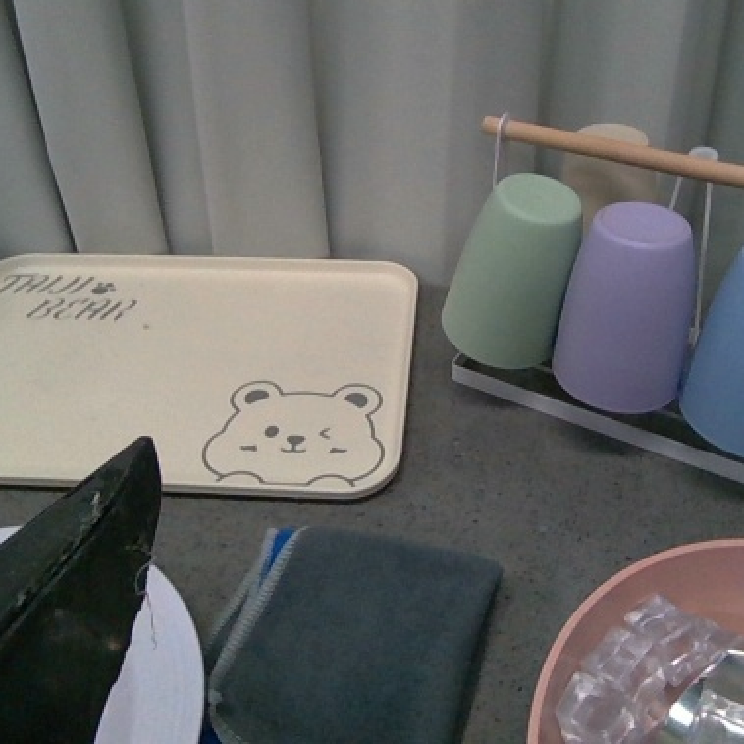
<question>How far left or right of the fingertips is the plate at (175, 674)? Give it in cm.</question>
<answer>It's 10.9 cm left.</answer>
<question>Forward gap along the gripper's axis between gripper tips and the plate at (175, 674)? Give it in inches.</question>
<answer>About 5.3 in, forward only.</answer>
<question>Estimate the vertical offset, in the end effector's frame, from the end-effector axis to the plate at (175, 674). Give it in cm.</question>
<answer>You'd move 25.4 cm down.</answer>
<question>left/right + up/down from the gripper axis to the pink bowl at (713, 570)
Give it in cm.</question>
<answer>You'd move 11.8 cm right and 19.0 cm down.</answer>
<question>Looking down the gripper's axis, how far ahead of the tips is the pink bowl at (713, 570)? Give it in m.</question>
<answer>About 0.139 m.</answer>
